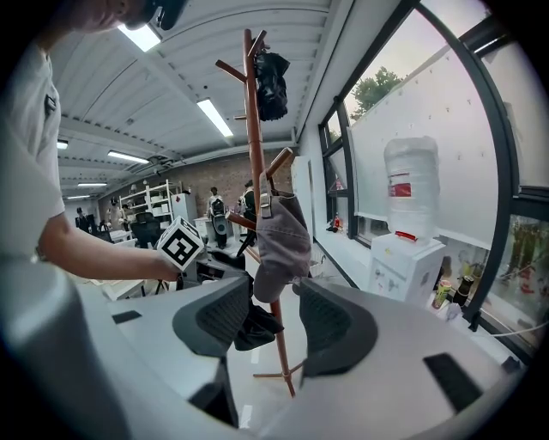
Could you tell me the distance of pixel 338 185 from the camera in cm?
232.3

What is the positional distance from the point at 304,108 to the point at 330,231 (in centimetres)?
243.3

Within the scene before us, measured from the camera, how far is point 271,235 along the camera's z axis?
23.2cm

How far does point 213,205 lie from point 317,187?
7.485ft

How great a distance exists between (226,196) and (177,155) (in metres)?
2.125

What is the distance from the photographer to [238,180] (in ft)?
12.365

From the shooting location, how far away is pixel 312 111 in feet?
6.536

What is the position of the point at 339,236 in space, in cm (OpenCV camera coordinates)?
(105.3, 32.7, 202.0)

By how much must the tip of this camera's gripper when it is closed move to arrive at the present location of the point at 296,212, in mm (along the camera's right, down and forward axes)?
(48, -62, 149)

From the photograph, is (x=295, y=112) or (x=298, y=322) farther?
(x=295, y=112)

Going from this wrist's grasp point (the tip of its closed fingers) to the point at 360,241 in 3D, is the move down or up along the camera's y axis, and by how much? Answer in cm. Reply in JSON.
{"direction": "down", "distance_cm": 29.9}

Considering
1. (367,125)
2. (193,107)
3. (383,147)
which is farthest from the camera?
(193,107)

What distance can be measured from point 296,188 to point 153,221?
2.842m

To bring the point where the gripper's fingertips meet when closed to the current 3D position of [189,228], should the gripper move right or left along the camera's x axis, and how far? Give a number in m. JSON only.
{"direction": "left", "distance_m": 0.167}

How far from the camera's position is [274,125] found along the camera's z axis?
9.520ft

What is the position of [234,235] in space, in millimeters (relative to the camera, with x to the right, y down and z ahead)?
(-1172, 515, 3601)

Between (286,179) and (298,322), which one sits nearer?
(298,322)

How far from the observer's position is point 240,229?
404.7 centimetres

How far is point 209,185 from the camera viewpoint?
3.765m

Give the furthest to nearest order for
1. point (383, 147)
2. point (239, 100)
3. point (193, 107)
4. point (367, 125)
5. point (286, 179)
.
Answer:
point (286, 179)
point (239, 100)
point (193, 107)
point (367, 125)
point (383, 147)

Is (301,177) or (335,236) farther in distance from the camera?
(301,177)

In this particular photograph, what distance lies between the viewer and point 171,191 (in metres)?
3.478

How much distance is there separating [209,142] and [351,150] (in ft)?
11.465

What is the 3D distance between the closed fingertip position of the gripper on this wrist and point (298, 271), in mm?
146

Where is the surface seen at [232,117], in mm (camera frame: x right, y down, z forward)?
(-900, -2097, 2278)

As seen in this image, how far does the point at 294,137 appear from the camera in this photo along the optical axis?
3216 mm

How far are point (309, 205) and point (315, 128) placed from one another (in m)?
1.730
